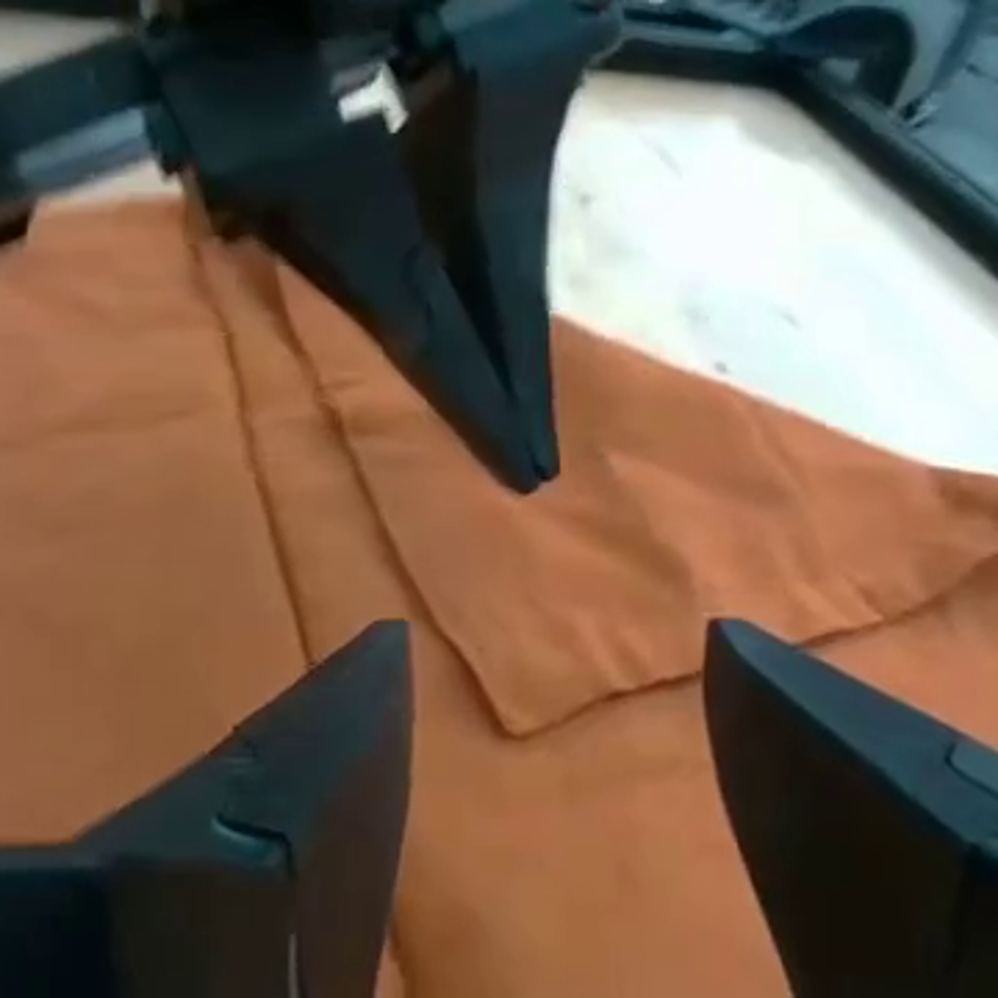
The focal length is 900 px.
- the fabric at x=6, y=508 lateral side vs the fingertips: Left
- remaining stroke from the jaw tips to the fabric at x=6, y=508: 84 mm
